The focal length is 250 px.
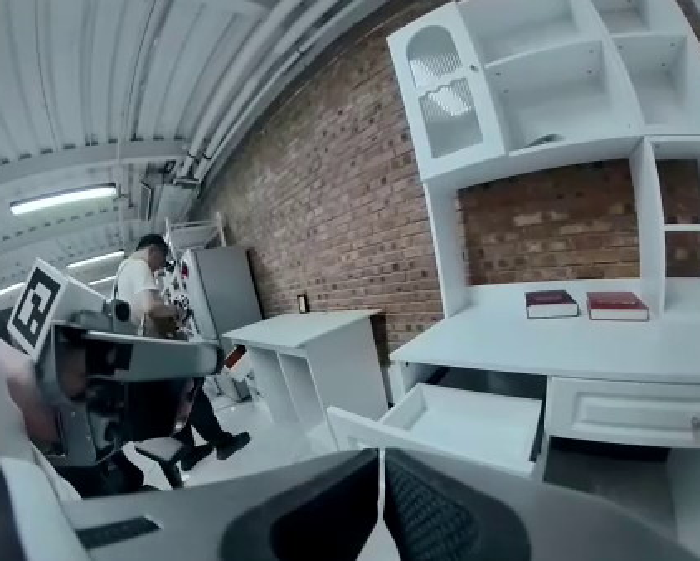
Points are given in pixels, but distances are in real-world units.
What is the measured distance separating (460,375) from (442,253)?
0.461 meters

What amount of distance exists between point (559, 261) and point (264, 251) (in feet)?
7.789

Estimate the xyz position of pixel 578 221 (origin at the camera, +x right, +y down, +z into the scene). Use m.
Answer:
(0.874, -0.269, 0.755)

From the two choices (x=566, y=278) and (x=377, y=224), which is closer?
(x=566, y=278)

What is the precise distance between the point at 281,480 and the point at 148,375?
14.5 centimetres

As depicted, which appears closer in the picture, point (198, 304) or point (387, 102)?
point (387, 102)

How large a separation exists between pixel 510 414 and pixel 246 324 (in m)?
2.490

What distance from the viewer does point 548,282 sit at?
2.762 feet

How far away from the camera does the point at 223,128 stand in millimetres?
2204

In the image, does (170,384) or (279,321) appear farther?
(279,321)

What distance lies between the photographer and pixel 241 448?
4.989 ft

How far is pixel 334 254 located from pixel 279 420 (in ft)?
4.429

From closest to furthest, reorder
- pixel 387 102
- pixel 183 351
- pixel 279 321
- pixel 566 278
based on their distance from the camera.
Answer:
pixel 183 351, pixel 566 278, pixel 387 102, pixel 279 321

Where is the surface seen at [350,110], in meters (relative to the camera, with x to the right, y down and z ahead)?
(-0.016, -1.079, 1.483)

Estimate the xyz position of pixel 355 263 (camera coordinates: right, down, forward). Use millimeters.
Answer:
(37, -114, 1639)

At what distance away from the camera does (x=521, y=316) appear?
0.725 m

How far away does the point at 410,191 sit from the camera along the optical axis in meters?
1.284

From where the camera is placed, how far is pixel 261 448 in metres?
1.476

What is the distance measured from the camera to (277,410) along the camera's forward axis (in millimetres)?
1756

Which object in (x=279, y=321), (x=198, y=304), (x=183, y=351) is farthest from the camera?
(x=198, y=304)

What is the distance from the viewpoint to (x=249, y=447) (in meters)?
1.515

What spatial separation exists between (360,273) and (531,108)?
1.241 metres

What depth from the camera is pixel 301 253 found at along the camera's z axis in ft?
6.714
